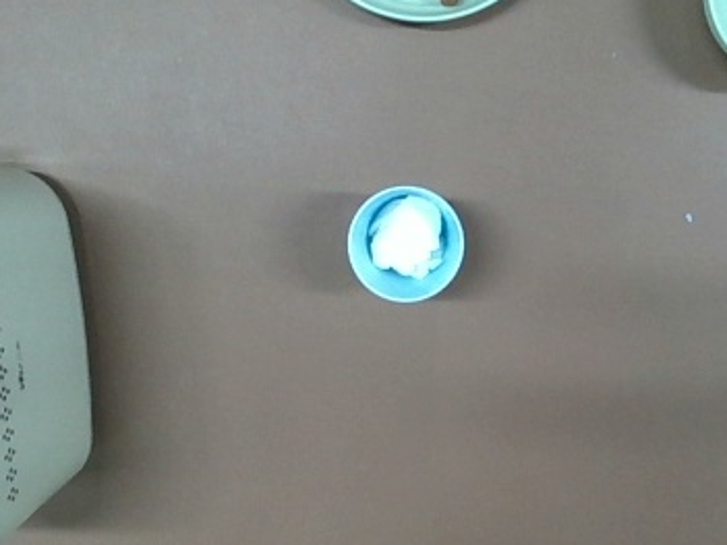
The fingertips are 47 cm off the work surface.
